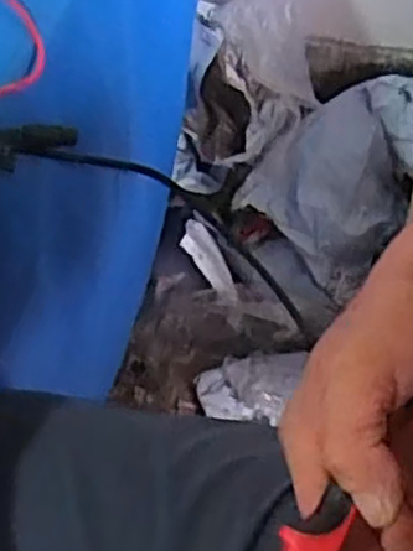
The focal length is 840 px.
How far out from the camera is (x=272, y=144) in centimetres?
101.5

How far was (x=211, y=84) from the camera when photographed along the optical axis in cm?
95.9

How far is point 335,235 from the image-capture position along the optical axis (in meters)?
1.050

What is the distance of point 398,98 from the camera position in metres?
1.043

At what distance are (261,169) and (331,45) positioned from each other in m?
0.199

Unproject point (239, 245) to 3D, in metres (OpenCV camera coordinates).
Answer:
(0.040, -0.037, 1.023)

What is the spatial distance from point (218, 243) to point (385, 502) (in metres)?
0.722

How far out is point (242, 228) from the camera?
1.021 meters

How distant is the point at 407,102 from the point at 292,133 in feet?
0.489

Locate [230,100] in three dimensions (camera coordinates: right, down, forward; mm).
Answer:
(27, -205, 980)

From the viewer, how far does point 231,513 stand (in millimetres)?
435

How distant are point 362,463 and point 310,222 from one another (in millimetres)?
752

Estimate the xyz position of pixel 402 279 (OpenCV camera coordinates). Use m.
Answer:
(0.074, 0.001, 0.324)

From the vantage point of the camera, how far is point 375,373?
30.7 centimetres

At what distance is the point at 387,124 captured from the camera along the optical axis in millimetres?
1083

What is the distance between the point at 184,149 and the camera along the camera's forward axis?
981mm
